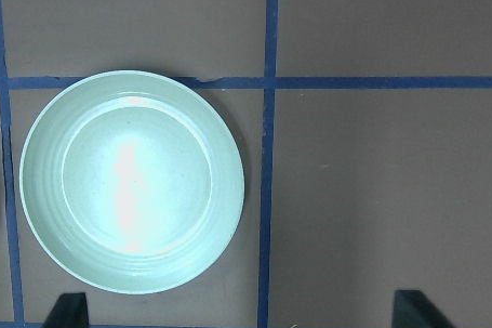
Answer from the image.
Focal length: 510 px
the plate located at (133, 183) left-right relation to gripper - Left
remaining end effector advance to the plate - 29.5 cm
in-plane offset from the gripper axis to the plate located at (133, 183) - 8.1 cm to the left; 2.6 cm down
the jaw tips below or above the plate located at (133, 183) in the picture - Below
